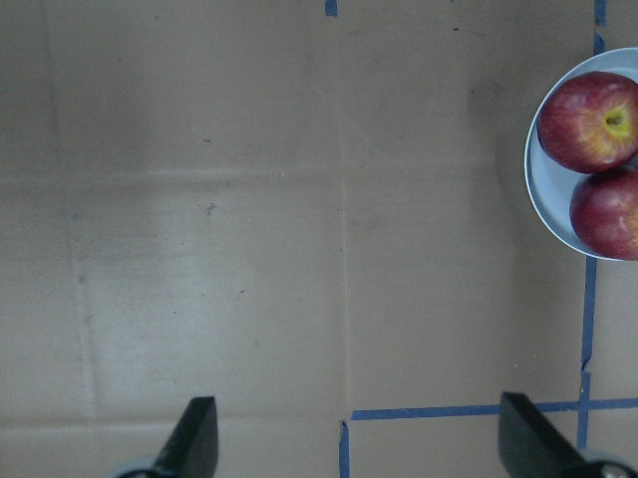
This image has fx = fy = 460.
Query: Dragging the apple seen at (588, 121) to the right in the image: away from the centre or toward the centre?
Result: away from the centre
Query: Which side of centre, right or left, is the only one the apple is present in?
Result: right
